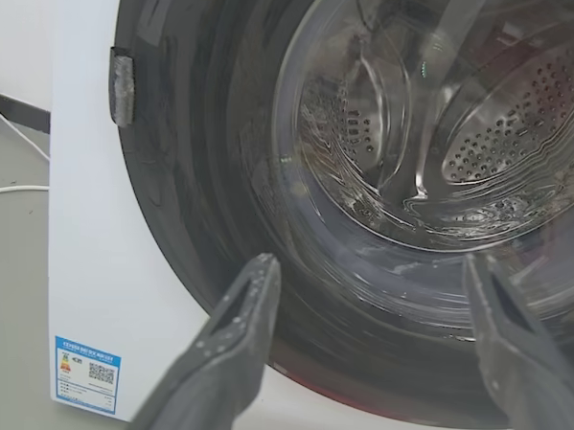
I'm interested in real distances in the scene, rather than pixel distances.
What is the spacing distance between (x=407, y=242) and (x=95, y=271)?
0.956 feet

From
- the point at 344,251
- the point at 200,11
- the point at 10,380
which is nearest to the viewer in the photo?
the point at 200,11

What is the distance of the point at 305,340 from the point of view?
1.379 ft

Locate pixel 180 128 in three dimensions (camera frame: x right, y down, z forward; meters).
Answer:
(-0.070, -0.059, 0.346)

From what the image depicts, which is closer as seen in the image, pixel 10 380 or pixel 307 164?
pixel 307 164

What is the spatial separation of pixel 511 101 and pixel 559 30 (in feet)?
0.216

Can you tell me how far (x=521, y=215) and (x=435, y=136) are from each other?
113 millimetres

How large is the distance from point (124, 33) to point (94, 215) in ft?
0.572

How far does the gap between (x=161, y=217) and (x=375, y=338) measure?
204 millimetres

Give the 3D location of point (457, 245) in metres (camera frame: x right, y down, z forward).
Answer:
(0.163, 0.028, 0.429)

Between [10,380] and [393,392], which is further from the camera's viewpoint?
[10,380]

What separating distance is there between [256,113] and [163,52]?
0.071 m

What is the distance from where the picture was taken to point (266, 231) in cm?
39.2

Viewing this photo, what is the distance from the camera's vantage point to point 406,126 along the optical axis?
0.384 meters

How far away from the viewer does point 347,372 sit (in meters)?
0.422

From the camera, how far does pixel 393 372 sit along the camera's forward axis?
1.347 ft

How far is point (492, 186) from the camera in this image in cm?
39.9

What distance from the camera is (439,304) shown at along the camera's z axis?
40.8 centimetres

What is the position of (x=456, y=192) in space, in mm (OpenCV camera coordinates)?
(155, -21, 412)

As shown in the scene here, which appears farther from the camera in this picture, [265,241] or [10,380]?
[10,380]

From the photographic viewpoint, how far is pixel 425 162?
1.316 feet

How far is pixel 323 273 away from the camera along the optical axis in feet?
1.345

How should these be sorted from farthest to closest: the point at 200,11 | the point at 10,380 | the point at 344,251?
1. the point at 10,380
2. the point at 344,251
3. the point at 200,11
